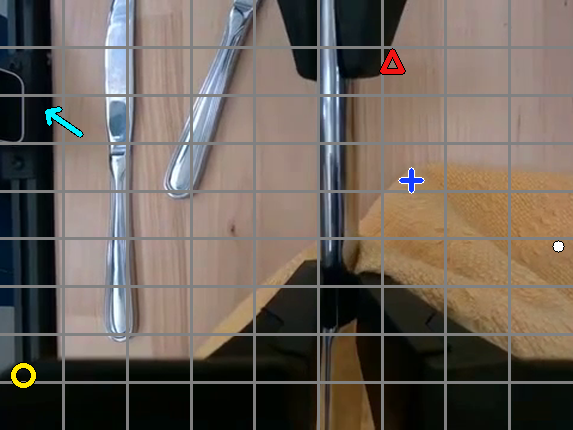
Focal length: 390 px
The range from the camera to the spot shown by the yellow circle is 3.4cm.
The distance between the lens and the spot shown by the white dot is 16.6cm.
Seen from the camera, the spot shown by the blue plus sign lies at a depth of 18.0cm.
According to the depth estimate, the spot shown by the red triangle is 19.3cm from the camera.
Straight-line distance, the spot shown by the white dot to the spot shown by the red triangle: 11.7cm.
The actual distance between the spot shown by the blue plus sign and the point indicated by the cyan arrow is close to 22.5cm.
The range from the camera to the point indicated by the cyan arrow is 24.8cm.
